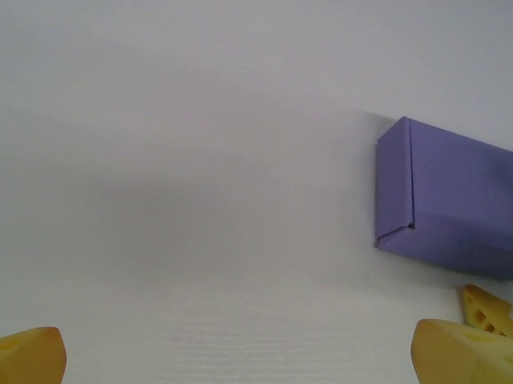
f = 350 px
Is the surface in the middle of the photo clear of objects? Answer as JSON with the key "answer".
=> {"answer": "yes"}
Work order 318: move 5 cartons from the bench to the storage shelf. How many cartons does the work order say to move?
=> 5 cartons
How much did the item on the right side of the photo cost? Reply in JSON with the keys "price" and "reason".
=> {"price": null, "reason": "The photo doesn't show what it cost, so I can't tell."}
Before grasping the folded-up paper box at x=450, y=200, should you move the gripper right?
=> Yes
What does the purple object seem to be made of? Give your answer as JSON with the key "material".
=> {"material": "cardboard or stiff paper"}
